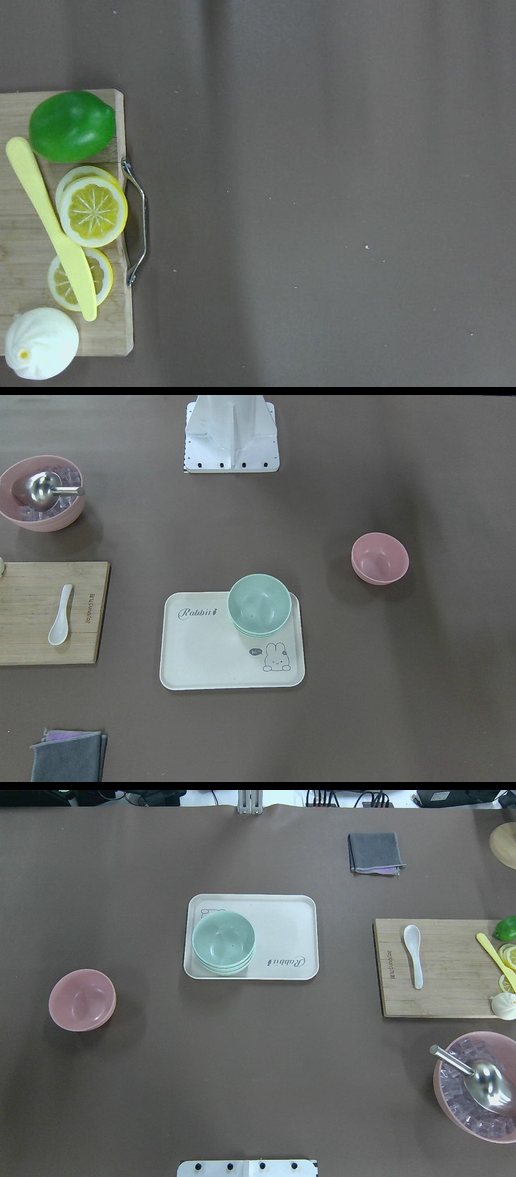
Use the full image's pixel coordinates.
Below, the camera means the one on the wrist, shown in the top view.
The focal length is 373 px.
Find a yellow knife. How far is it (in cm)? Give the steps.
Location: (49, 225)
Endpoints: (14, 138), (97, 312)
Size in the image = √((97 − 14)² + (312 − 138)²) = 193 px
Physical size ≈ 16.8 cm
Distance from the camera = focal length × physical size ÷ size in the image = 373 × 16.8 ÷ 193 = 32.5 cm
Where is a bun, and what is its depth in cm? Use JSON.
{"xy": [40, 345], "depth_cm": 30.2}
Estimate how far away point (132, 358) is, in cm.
35.0
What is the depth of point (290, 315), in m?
0.34
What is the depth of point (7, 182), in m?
0.33
